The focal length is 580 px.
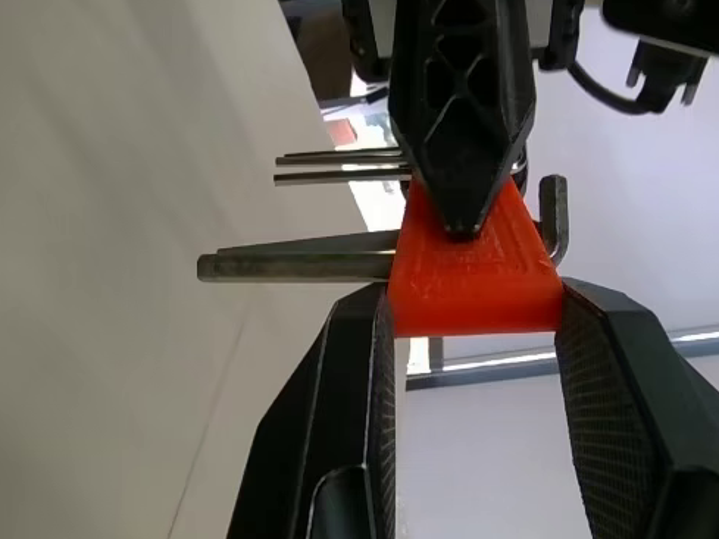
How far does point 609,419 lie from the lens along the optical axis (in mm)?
69

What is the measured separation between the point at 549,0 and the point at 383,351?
0.341 feet

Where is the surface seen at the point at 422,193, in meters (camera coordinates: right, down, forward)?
(0.011, -0.013, 0.102)

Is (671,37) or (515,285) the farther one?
(671,37)

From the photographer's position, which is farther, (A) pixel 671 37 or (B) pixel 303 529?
(A) pixel 671 37

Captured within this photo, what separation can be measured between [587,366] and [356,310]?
3.3cm

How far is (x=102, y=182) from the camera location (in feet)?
0.97

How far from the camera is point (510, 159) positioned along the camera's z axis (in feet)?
0.33

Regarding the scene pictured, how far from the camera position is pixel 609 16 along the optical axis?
0.15 metres

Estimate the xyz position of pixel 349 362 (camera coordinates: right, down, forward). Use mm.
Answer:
(-1, 11, 71)

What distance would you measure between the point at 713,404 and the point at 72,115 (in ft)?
0.99

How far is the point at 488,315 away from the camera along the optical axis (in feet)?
0.30

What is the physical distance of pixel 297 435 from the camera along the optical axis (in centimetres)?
6.4

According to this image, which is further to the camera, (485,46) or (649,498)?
(485,46)

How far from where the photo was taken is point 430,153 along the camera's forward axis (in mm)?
100

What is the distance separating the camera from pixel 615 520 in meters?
0.07

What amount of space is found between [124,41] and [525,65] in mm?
306

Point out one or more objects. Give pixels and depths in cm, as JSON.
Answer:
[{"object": "hex key holder", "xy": [469, 276], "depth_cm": 9.4}]
